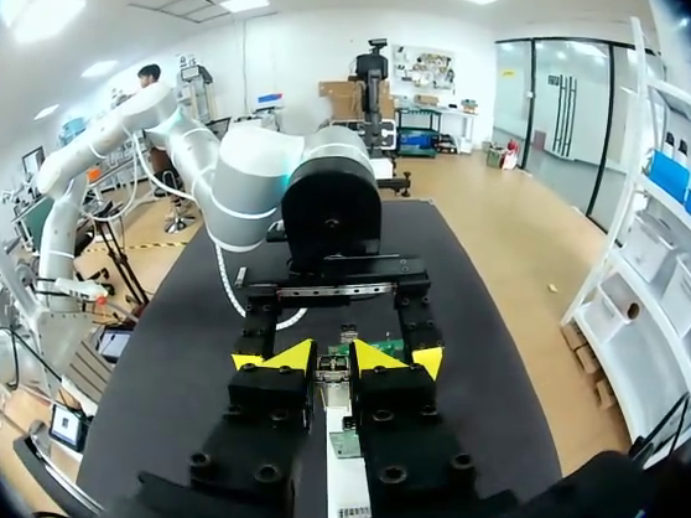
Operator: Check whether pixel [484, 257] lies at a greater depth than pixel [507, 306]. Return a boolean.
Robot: True
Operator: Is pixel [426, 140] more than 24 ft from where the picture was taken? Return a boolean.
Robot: False
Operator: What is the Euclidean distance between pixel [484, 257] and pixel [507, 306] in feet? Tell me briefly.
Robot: Pixel [507, 306] lies at a distance from pixel [484, 257] of about 1.5 ft.
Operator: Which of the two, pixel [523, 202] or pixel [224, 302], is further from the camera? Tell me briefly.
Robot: Between pixel [523, 202] and pixel [224, 302], the one lying at greater depth is pixel [523, 202].
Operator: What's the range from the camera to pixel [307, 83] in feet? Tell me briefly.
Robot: Measured from the camera, pixel [307, 83] is 9.9 ft away.
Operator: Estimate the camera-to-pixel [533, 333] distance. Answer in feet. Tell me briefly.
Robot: Measured from the camera, pixel [533, 333] is 3.6 ft away.
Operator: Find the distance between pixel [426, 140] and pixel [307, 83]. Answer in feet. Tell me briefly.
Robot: The straight-line distance between pixel [426, 140] and pixel [307, 83] is 6.2 ft.
